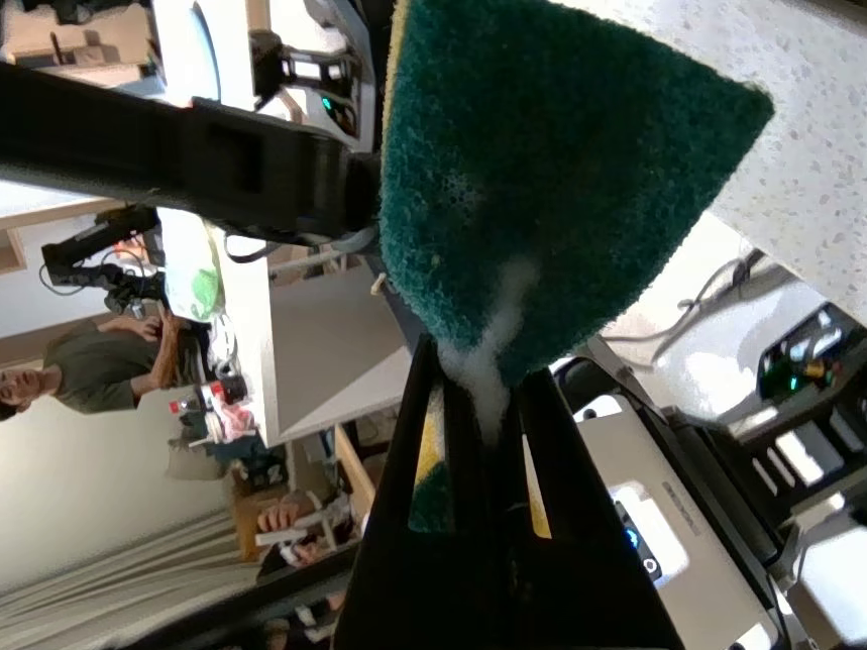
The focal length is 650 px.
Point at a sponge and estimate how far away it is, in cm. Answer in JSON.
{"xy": [569, 137], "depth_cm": 9.0}
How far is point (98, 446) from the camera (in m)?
3.569
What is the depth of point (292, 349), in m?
1.680
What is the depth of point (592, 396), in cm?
49.2
